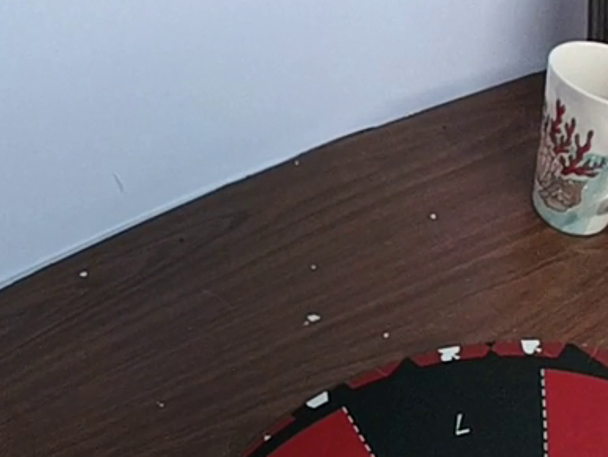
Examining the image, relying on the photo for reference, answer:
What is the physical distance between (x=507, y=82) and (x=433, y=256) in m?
0.281

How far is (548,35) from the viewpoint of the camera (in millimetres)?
564

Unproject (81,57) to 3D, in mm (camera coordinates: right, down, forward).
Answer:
(-174, -136, 379)

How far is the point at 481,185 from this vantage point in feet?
1.501

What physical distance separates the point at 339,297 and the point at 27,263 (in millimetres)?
305

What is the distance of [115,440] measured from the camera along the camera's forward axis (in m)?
0.333

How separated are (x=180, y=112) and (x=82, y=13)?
0.125 metres

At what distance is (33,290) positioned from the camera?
439 mm

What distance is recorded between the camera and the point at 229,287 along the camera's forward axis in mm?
413

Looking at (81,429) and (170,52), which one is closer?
(81,429)

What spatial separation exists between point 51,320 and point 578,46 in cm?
48.3

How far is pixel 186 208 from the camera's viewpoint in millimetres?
484

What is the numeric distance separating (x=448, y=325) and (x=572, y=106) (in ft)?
0.588

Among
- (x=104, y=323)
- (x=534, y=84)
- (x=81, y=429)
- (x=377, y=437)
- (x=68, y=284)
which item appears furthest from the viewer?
(x=534, y=84)

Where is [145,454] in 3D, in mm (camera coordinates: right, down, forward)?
(-108, 150, 324)

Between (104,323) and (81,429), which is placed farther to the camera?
(104,323)

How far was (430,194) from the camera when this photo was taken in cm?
45.6

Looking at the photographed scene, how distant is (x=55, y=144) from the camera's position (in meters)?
0.414

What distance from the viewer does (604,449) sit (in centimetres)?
28.1

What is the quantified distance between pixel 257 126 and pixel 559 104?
0.270 metres

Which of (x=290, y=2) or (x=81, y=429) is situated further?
(x=290, y=2)

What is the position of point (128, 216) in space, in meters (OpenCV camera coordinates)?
(-0.167, -0.013, 0.486)

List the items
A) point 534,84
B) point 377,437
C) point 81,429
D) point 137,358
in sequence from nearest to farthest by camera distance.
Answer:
point 377,437
point 81,429
point 137,358
point 534,84
